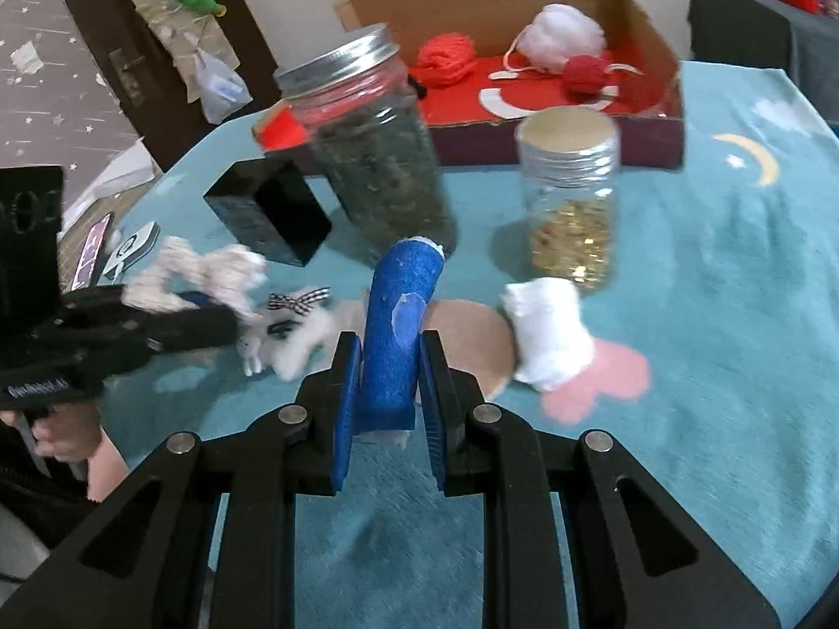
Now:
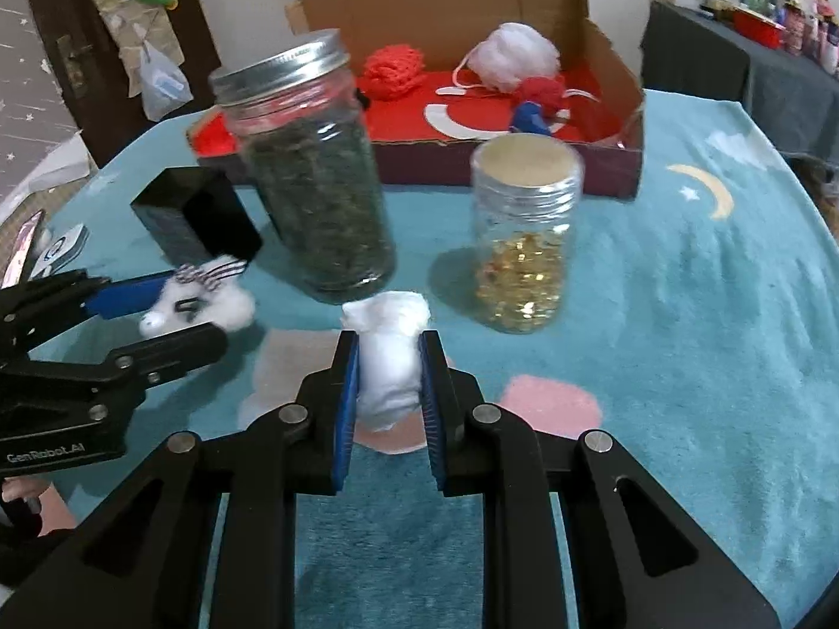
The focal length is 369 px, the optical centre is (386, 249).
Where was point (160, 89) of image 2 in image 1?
[218, 93]
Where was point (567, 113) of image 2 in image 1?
[615, 90]
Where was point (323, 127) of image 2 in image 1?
[381, 111]
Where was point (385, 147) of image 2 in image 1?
[442, 129]
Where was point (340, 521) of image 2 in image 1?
[399, 476]
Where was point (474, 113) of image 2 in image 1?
[526, 94]
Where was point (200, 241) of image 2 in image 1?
[272, 224]
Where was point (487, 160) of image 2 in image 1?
[529, 132]
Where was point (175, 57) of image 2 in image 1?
[230, 61]
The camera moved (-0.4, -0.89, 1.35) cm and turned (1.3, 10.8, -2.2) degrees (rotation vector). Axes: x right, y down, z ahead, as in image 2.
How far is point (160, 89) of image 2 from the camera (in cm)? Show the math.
Same point in image 1: (218, 93)
Lens distortion: too large to triangulate
Depth by eye: about 110.2 cm
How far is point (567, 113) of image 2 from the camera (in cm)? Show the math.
Same point in image 1: (615, 90)
Lens distortion: too large to triangulate
Depth by eye: about 28.8 cm
